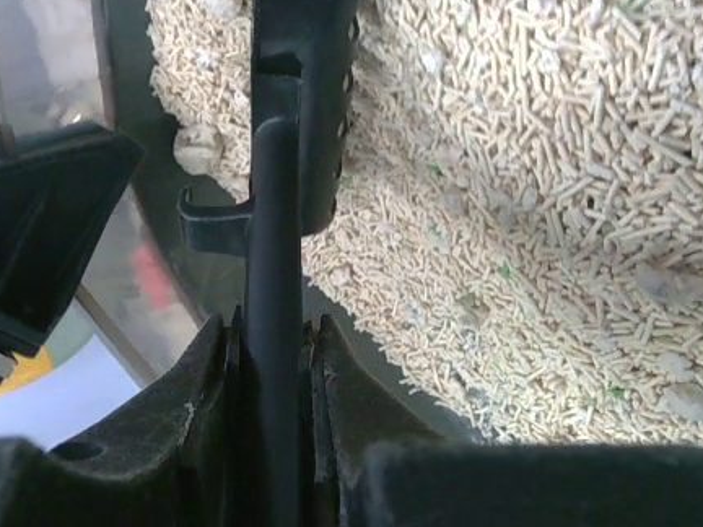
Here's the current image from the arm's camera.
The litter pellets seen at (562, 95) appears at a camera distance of 14.8 centimetres.
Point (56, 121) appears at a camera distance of 21.4 centimetres.
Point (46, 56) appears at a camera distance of 19.7 centimetres.
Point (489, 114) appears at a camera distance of 16.6 centimetres.
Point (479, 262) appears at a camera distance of 19.9 centimetres.
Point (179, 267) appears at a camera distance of 26.4 centimetres.
